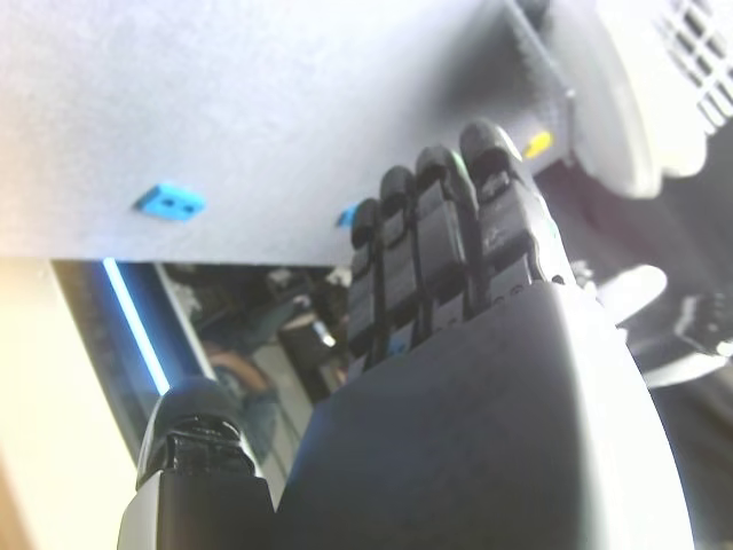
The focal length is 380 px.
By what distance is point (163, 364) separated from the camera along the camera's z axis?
0.552 meters

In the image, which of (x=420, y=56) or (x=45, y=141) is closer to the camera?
(x=45, y=141)

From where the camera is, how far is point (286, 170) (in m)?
0.348

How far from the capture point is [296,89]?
10.40 inches

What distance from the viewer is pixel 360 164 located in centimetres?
41.1

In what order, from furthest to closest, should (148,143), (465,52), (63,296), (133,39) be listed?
(63,296)
(465,52)
(148,143)
(133,39)

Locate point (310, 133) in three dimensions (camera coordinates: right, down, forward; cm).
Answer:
(-6.8, -13.3, 31.6)

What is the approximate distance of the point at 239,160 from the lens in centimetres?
30.1

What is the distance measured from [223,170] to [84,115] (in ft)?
0.355

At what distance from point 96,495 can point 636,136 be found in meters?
0.631

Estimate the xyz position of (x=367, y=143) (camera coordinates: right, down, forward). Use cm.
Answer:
(-2.5, -14.9, 37.8)

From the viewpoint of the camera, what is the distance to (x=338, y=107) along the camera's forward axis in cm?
30.4

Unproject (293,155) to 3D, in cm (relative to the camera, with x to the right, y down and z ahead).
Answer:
(-8.6, -12.0, 33.1)

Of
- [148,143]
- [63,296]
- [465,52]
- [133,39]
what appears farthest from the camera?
[63,296]

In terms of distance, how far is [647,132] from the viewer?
0.240 m

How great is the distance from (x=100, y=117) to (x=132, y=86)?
2.7 centimetres

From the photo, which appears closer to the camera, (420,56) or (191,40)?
(191,40)

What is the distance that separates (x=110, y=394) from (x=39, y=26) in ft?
1.491

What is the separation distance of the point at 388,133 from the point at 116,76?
0.242 meters

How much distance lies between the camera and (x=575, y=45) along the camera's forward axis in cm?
25.3

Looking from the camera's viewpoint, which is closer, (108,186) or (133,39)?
(133,39)

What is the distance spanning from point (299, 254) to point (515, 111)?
35.5 centimetres

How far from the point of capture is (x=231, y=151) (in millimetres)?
287
